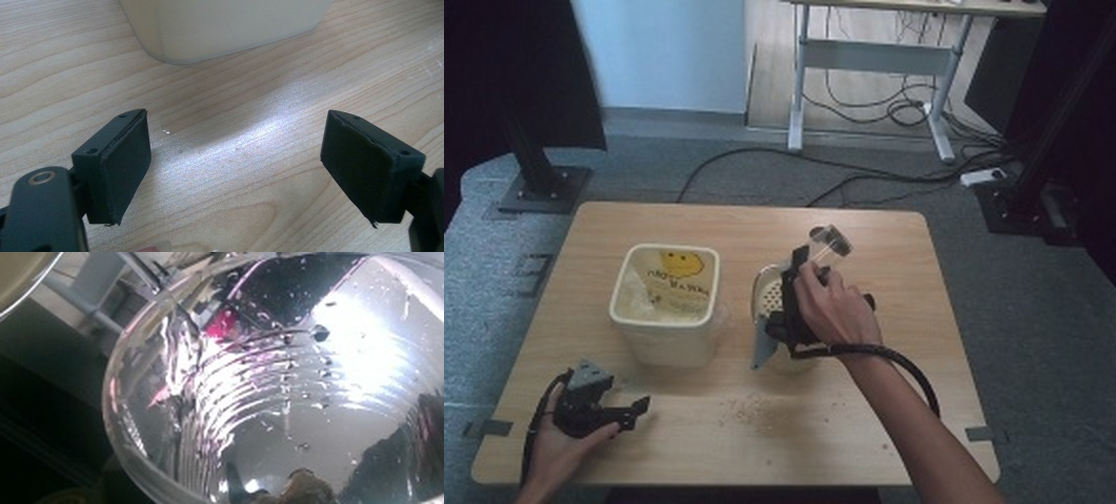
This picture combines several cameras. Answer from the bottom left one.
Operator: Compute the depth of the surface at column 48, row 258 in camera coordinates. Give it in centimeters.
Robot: 14.7
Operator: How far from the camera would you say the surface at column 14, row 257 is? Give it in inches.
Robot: 5.6
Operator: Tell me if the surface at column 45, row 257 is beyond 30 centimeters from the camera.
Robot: no
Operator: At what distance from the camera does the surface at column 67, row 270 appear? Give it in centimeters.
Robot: 202.8
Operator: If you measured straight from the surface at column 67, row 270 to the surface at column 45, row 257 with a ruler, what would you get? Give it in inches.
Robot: 80.3
